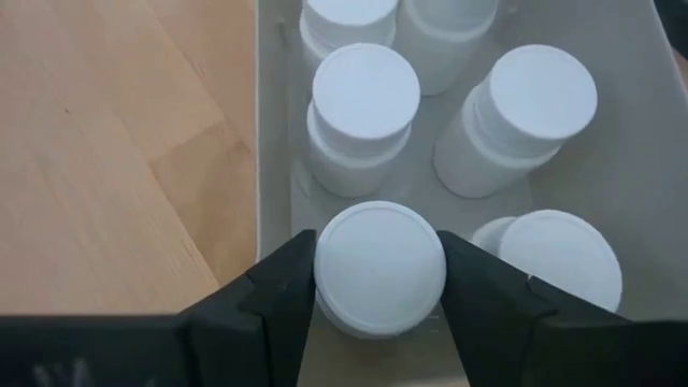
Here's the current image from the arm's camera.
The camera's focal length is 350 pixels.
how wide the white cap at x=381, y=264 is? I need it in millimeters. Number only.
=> 34
